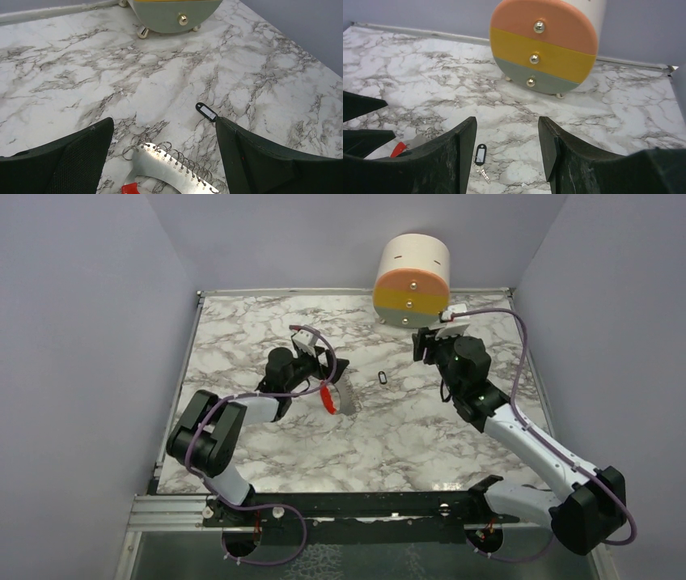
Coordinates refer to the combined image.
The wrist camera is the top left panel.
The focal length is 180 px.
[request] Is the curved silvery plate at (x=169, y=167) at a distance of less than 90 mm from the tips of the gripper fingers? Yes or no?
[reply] No.
